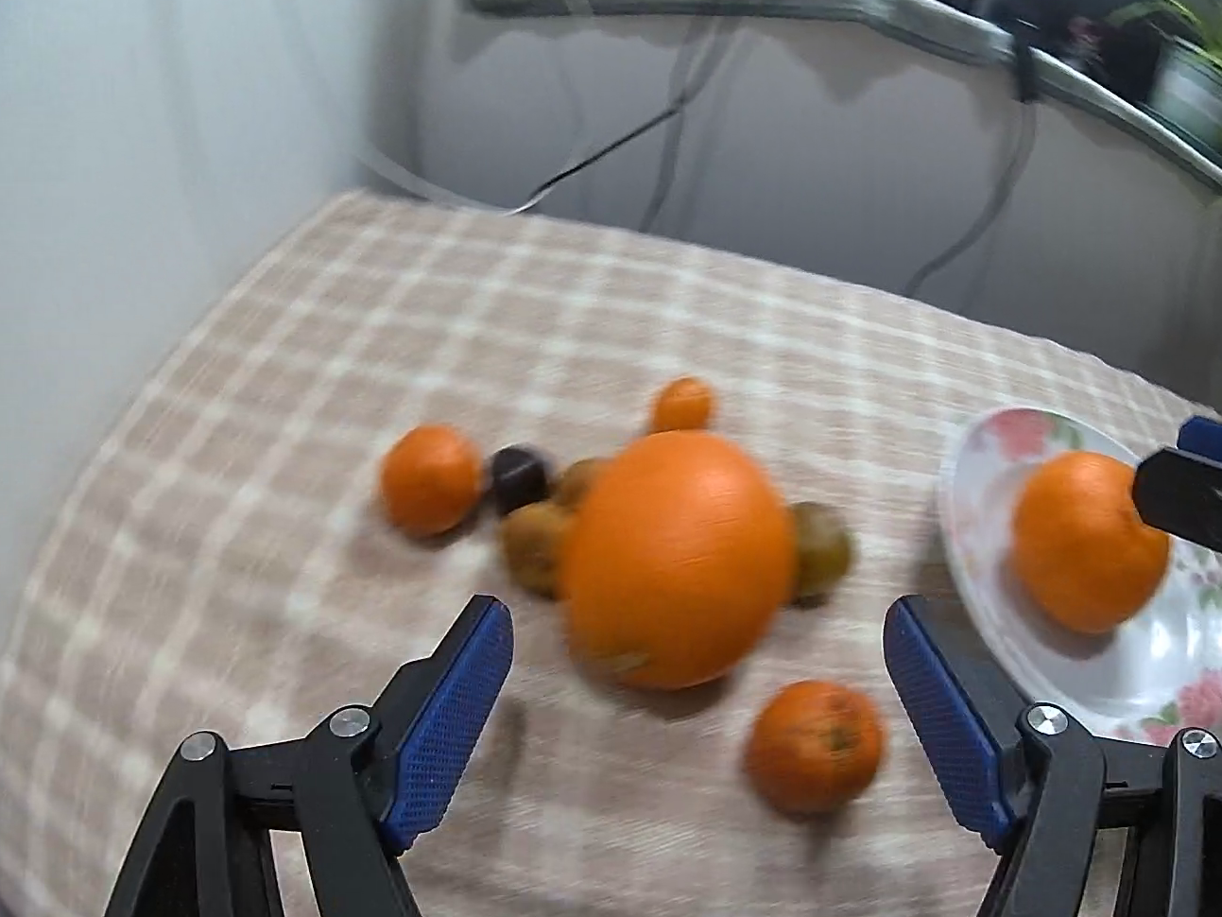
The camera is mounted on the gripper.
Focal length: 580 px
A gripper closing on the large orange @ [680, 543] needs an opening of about 2.3 inches.
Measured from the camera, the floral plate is 7.1 inches away.
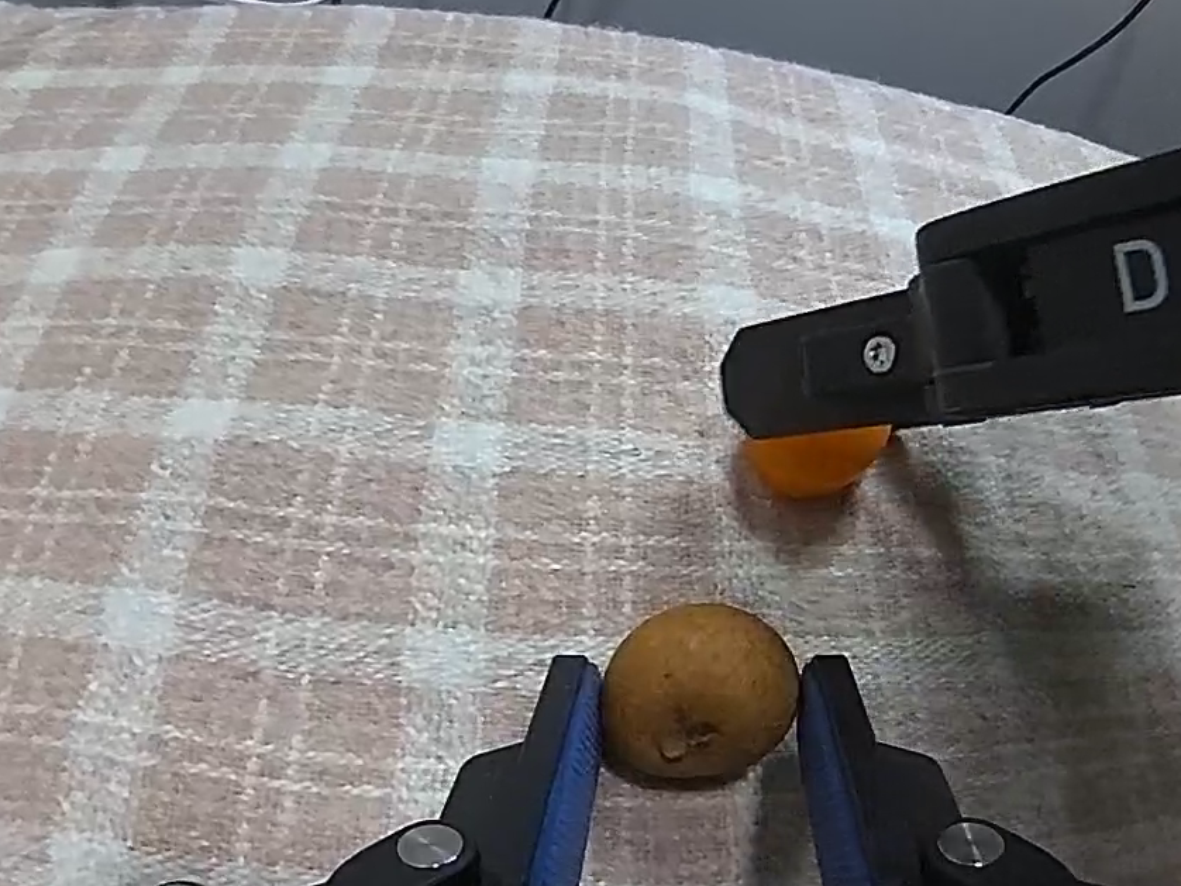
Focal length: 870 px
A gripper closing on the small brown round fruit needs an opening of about 1.0 inches.
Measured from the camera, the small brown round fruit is 4.4 inches away.
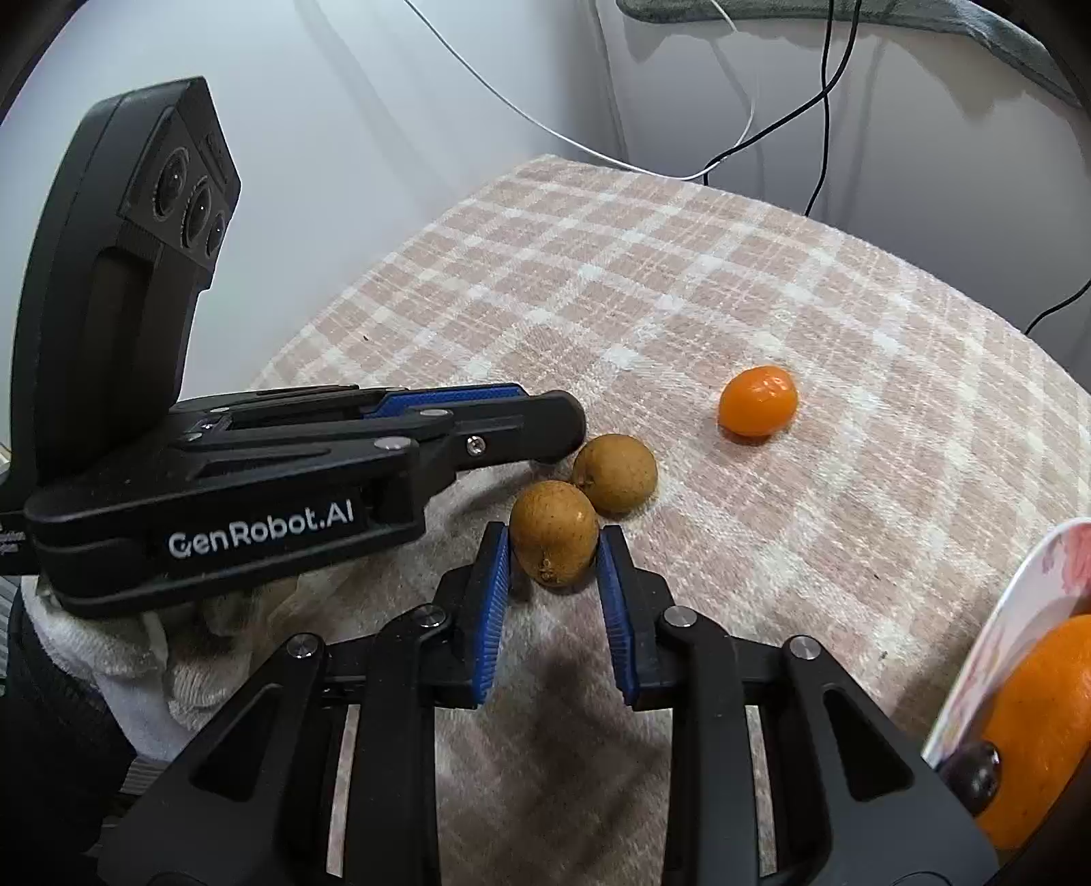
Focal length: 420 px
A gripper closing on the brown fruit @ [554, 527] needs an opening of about 1.0 inches.
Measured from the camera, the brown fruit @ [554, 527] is 4.3 inches away.
